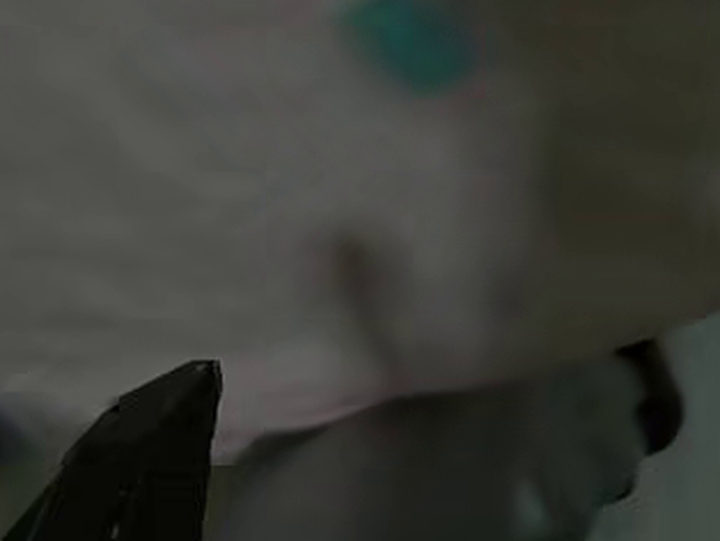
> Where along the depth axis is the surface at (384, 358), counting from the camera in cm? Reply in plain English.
Estimated at 25.9 centimeters.
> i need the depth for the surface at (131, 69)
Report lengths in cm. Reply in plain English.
20.9 centimeters.
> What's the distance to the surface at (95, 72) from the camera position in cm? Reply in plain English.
I'd say 21.1 centimeters.
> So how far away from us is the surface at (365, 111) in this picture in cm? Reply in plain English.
About 20.8 centimeters from the camera.
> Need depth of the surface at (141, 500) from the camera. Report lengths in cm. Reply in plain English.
I'd estimate 8.4 centimeters.
